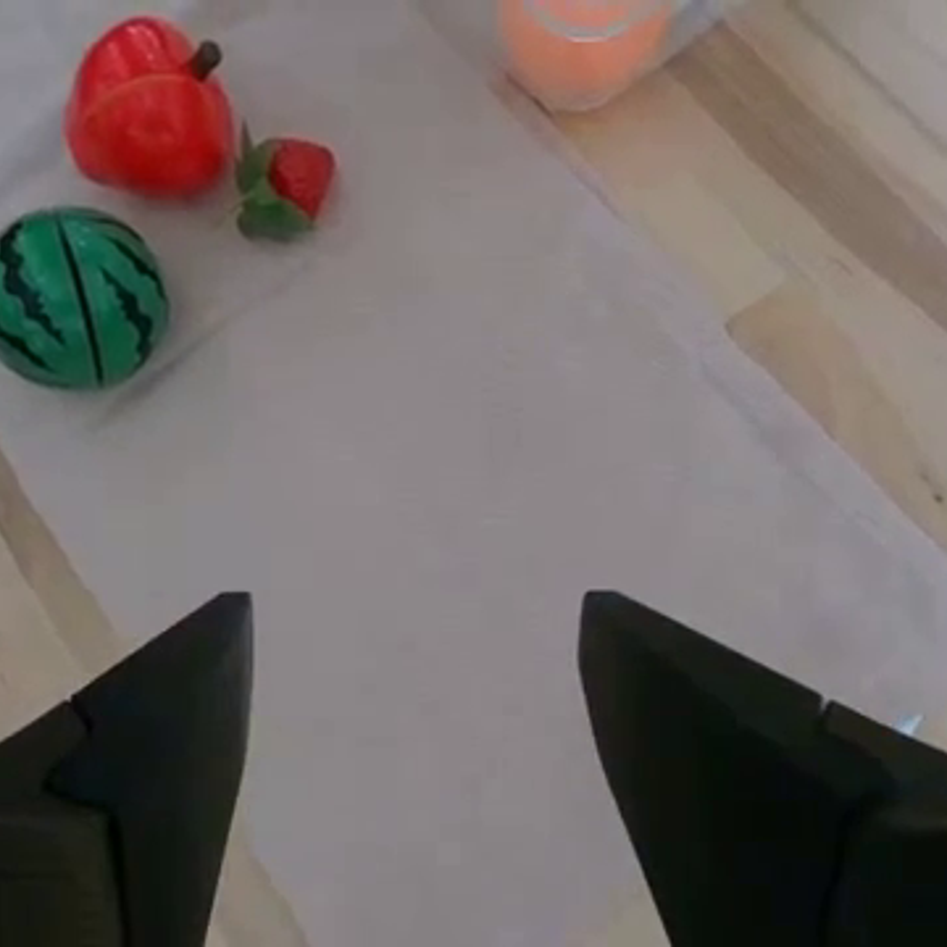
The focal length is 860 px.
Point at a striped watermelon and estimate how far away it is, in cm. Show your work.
Position in the image: (74, 298)
Opposite edges: (71, 209), (71, 388)
Apparent size = 388 - 209 = 179 px
Physical size ~ 5.8 cm
Distance = focal length * physical size / apparent size = 860 * 5.8 / 179 = 27.9 cm
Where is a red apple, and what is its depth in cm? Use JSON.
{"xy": [145, 106], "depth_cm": 28.4}
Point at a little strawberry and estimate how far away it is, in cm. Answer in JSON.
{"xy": [290, 180], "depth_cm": 29.6}
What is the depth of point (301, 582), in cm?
29.4
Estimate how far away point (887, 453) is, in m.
0.274
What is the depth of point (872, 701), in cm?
26.1
